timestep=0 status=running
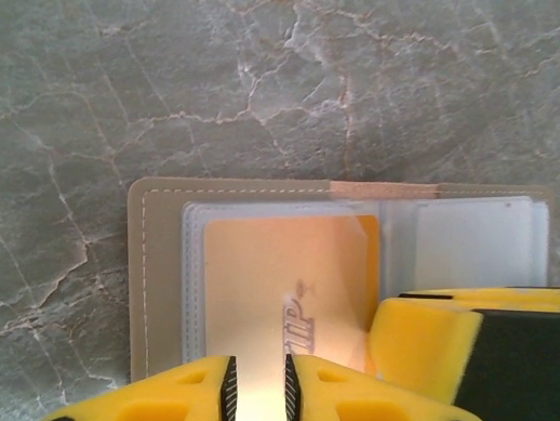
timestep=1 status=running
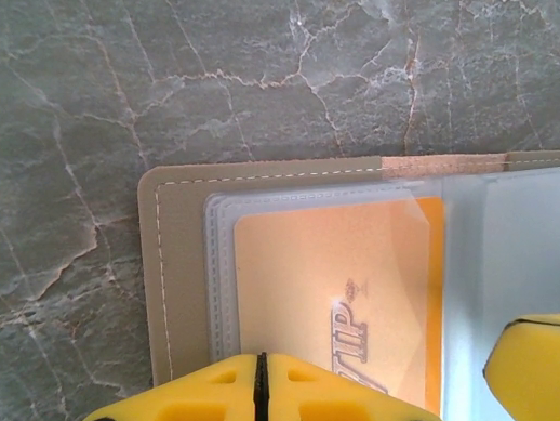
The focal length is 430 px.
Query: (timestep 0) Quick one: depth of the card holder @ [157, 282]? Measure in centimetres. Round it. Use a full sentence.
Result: The distance between the lens and the card holder @ [157, 282] is 11 cm.
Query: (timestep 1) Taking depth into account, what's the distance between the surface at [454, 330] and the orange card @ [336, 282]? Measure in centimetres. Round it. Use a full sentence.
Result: The segment joining the surface at [454, 330] and the orange card @ [336, 282] has a length of 4 cm.
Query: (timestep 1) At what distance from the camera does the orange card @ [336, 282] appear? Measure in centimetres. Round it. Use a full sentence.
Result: The orange card @ [336, 282] sits 10 cm from the camera.
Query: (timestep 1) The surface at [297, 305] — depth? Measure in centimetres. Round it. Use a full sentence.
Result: The range from the camera to the surface at [297, 305] is 10 cm.
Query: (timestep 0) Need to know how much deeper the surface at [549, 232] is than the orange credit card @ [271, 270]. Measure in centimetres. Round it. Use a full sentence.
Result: Relative to the orange credit card @ [271, 270], the surface at [549, 232] is further back by 6 cm.
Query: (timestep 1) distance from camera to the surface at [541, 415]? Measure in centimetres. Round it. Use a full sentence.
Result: Seen from the camera, the surface at [541, 415] lies at a depth of 8 cm.
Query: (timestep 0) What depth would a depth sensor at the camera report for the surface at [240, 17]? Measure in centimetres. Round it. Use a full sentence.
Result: The surface at [240, 17] appears at a camera distance of 12 cm.
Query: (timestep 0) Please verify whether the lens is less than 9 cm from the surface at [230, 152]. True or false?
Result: false
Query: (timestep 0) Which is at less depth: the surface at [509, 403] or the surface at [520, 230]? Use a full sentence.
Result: Of the surface at [509, 403] and the surface at [520, 230], the lower depth value goes to the surface at [509, 403].
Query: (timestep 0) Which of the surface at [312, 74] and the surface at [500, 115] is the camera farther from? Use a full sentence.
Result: Between the surface at [312, 74] and the surface at [500, 115], the object deeper in the scene is the surface at [500, 115].
